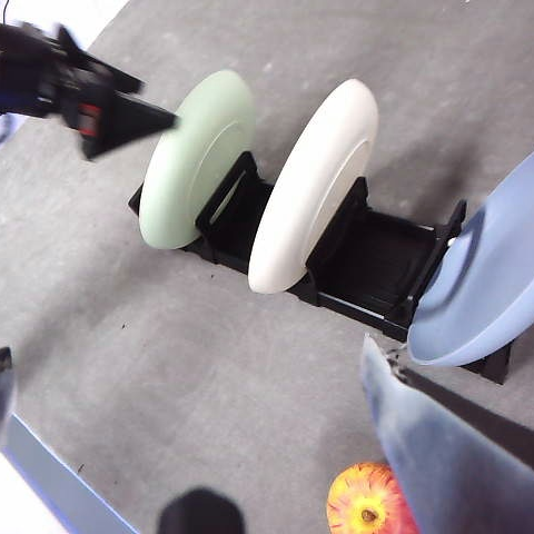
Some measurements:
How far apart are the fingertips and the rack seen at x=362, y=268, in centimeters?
40.5
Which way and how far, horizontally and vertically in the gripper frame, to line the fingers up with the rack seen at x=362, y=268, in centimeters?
right: 16.9 and down: 11.2
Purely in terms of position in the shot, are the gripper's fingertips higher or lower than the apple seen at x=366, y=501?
higher
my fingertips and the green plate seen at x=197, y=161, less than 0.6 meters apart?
yes
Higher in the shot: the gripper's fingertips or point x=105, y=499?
the gripper's fingertips
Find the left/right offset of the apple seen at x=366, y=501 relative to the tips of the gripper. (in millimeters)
right: 18
